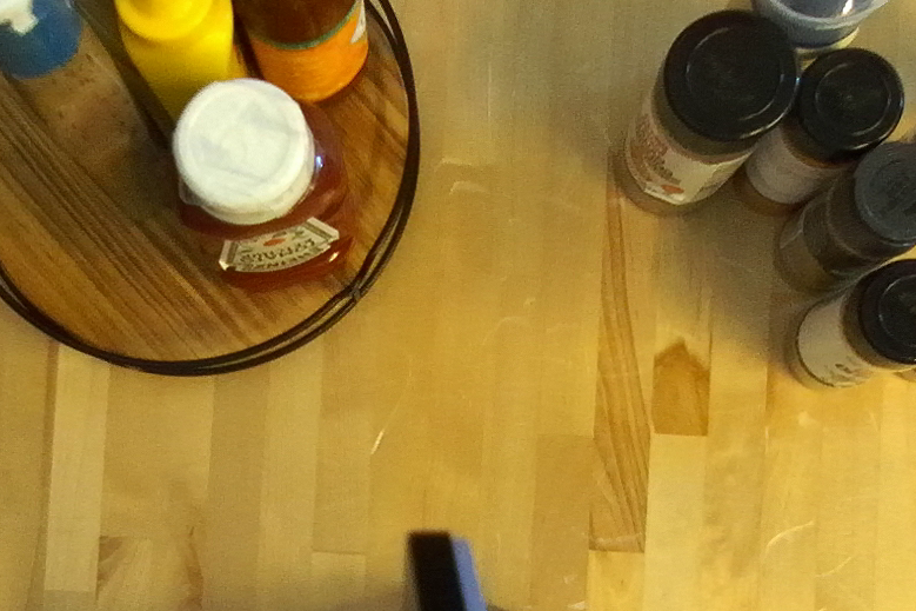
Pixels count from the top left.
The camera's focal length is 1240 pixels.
Query: Dragging the white lid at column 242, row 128 to the left in the image: toward the centre or away from the centre?
Result: Away from the centre
Query: Would the white lid survive a crop that discards the right half of the image?
Result: Yes
